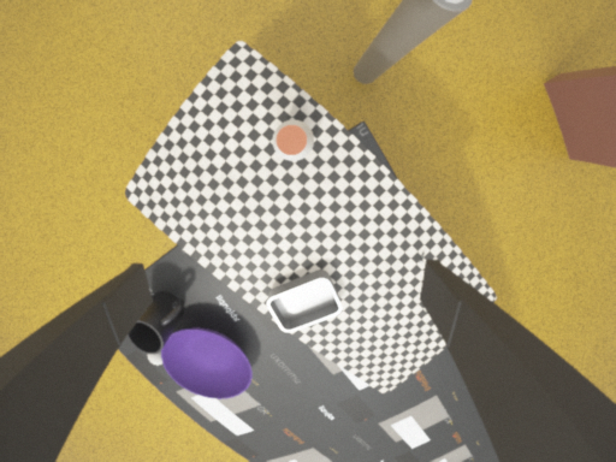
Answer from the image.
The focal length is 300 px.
(1) what is distance of the mug seen at column 157, row 320 to the camera
A: 0.252 meters
B: 0.413 meters
Solution: B
(2) How far from the camera would you say the bottle seen at column 292, row 140 is?
A: 0.280 meters
B: 0.611 meters
Solution: A
(3) Could you estimate how far the bowl seen at column 206, row 363 is from the camera?
A: 0.532 meters
B: 1.229 meters
C: 0.809 meters
Solution: A
(4) Please report the distance between the lens and the tray seen at column 304, row 301.
A: 0.262 meters
B: 0.489 meters
C: 0.913 meters
Solution: B
(5) Estimate the camera's range to point column 327, row 19.
A: 1.912 meters
B: 0.451 meters
C: 0.929 meters
Solution: C
(6) Depth of point column 576, row 100 from the viewer?
A: 2.824 meters
B: 1.525 meters
C: 0.823 meters
D: 0.445 meters
Solution: C
